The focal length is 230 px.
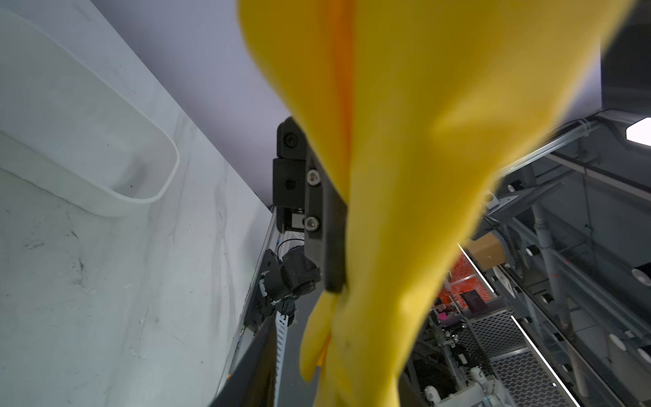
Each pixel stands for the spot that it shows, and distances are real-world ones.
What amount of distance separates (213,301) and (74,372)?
180mm

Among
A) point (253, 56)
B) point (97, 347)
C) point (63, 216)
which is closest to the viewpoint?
point (253, 56)

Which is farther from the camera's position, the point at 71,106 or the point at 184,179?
the point at 184,179

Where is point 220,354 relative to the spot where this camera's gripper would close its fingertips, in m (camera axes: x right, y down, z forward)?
(-0.157, 0.178, 0.269)

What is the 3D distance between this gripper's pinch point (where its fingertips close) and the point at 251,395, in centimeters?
3.9

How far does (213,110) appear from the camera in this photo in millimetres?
627

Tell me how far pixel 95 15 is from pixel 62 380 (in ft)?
2.041

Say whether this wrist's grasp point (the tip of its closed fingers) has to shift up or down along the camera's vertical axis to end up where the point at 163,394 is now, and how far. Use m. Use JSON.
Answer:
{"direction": "down", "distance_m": 0.171}

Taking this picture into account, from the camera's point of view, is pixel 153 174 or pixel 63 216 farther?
pixel 153 174

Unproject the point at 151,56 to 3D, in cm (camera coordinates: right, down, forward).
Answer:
(-41.6, -33.2, 56.5)

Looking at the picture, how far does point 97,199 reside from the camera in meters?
0.283

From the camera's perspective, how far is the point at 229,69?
1.937ft

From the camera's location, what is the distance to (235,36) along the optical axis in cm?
56.0

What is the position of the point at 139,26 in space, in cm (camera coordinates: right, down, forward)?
(-42.7, -38.5, 54.2)

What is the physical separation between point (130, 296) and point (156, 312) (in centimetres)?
3.9

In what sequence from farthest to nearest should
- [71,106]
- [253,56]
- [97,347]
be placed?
[71,106] > [97,347] > [253,56]

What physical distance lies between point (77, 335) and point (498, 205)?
92.7 cm

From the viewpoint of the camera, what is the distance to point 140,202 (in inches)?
11.82

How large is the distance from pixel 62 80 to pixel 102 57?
162mm

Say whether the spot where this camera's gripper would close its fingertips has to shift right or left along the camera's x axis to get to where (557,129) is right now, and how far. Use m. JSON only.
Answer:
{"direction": "right", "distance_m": 0.671}

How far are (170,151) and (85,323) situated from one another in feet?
0.815

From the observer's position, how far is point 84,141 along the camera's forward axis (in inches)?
13.31

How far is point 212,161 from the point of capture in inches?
23.01

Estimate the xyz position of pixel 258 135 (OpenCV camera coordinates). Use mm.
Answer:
(-179, -178, 674)

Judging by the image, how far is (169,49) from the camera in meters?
0.563

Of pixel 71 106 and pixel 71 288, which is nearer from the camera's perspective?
pixel 71 288

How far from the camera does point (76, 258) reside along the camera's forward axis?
27.0cm
